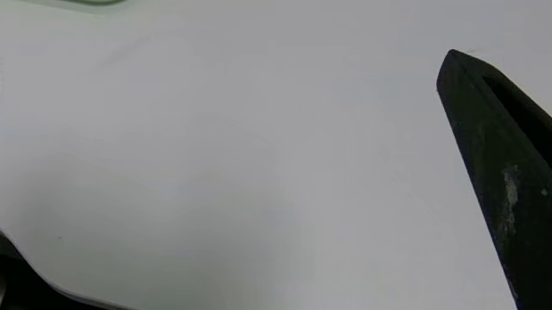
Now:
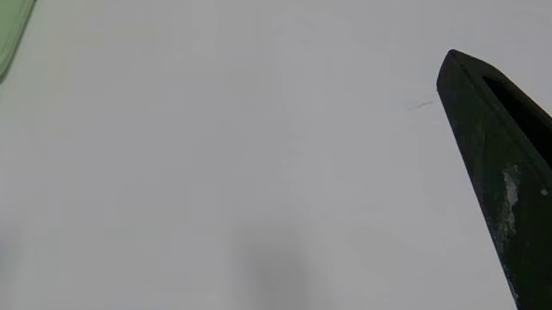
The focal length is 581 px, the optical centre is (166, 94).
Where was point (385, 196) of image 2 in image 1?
[416, 122]
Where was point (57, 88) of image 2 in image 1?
out of view
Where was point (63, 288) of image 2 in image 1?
[183, 149]
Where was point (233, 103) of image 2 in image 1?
[320, 30]
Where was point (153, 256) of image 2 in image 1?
[244, 138]
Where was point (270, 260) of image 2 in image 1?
[322, 154]
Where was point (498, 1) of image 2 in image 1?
out of view
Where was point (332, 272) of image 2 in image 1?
[362, 169]
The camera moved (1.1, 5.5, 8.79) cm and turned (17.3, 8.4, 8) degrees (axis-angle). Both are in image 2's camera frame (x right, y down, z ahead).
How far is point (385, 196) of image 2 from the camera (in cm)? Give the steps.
Same point in image 1: (416, 122)
Lens distortion: small
Corrected for the turn = (416, 122) rotated by (-17.3, -8.4, -8) degrees = (344, 269)
Disparity in y = 269 - 196 = 73 px
Pixels from centre = 269 - 94 = 175 px
Depth = (focal length * move down - pixels from centre * move ahead) / disparity = (581 * 5.5 - 175 * 8.79) / 73 = (3195.5 - 1538.25) / 73 = 1657.25 / 73 = 22.7 cm
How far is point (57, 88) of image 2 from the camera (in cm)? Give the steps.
Same point in image 1: out of view, so can't triangulate
Depth by eye: about 27.7 cm
